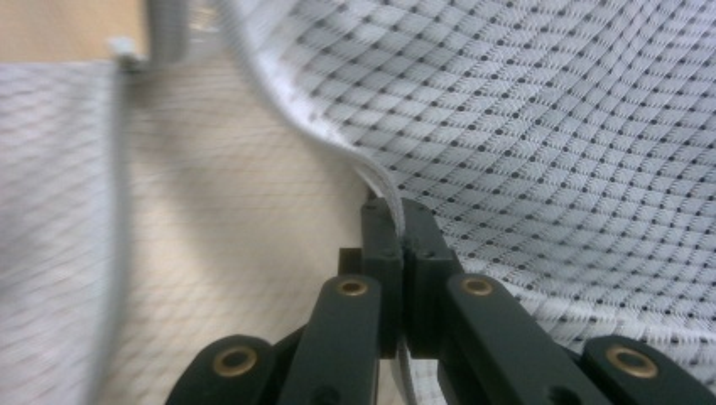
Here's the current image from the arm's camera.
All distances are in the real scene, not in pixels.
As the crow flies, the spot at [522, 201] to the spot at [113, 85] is 17.5 cm.
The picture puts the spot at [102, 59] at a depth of 16.0 cm.
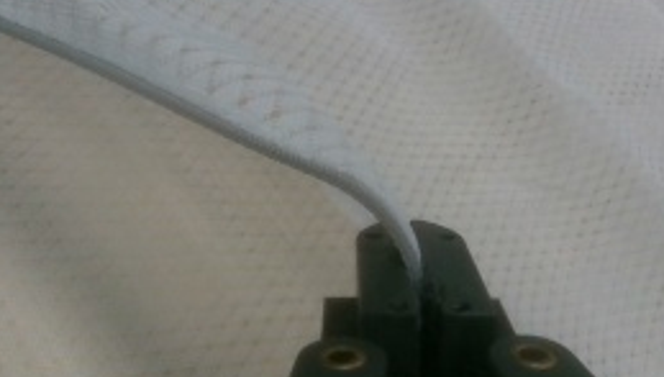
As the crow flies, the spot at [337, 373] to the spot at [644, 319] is 18.5 cm.
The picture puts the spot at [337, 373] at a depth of 6.6 cm.
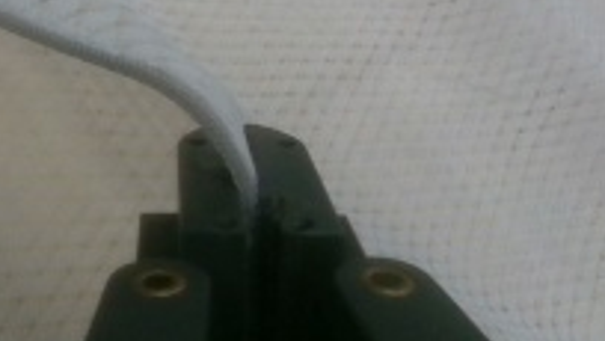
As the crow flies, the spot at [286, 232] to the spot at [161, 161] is 9.4 cm.
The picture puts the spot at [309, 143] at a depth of 19.7 cm.
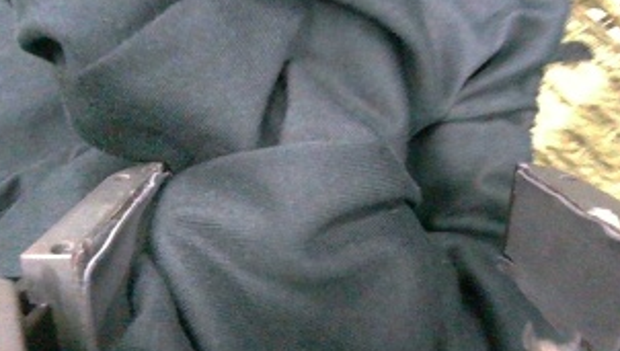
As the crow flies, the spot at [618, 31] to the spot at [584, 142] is 3.8 cm.
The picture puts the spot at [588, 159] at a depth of 15.1 cm.
